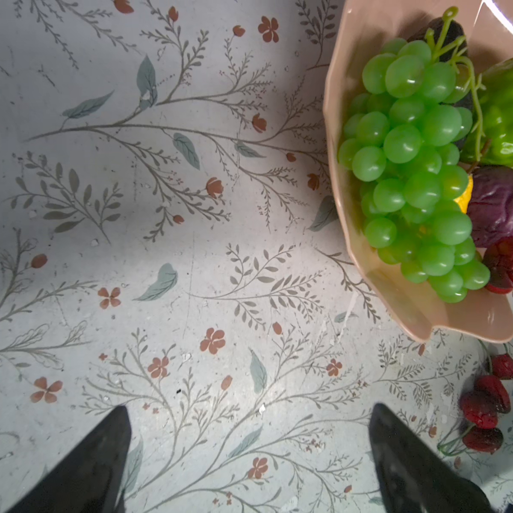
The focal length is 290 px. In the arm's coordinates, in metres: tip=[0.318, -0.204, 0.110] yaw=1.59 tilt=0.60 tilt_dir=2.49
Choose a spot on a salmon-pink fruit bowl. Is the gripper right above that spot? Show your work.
Salmon-pink fruit bowl: pixel (374, 20)
Where the gripper would land: (184, 342)
Gap right in the picture ≈ 0.112 m
Gap up in the picture ≈ 0.192 m
Picture right, in the arm's axes = (cos(yaw), sin(yaw)) = (cos(1.59), sin(1.59)) = (-0.019, 1.000)
Picture up, in the arm's axes = (-sin(yaw), cos(yaw)) = (-1.000, -0.019)
Move = gap right × picture right + gap up × picture up = 0.112 × (-0.019, 1.000) + 0.192 × (-1.000, -0.019) = (-0.194, 0.108) m
New position = tip + move = (0.318, -0.204) + (-0.194, 0.108) = (0.124, -0.096) m
Distance to move = √((-0.194)² + 0.108²) = 0.222 m
Lined up (within 0.02 m)? 0.222 ≥ 0.02, so no
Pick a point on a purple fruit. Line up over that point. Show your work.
Purple fruit: pixel (500, 207)
Where the gripper would land: (184, 342)
Gap right in the picture ≈ 0.209 m
Gap up in the picture ≈ 0.082 m
Picture right, in the arm's axes = (cos(yaw), sin(yaw)) = (cos(1.59), sin(1.59)) = (-0.019, 1.000)
Picture up, in the arm's axes = (-sin(yaw), cos(yaw)) = (-1.000, -0.019)
Move = gap right × picture right + gap up × picture up = 0.209 × (-0.019, 1.000) + 0.082 × (-1.000, -0.019) = (-0.086, 0.207) m
New position = tip + move = (0.318, -0.204) + (-0.086, 0.207) = (0.232, 0.003) m
Distance to move = √((-0.086)² + 0.207²) = 0.224 m
Lined up already (within 0.02 m)? 0.224 ≥ 0.02, so no
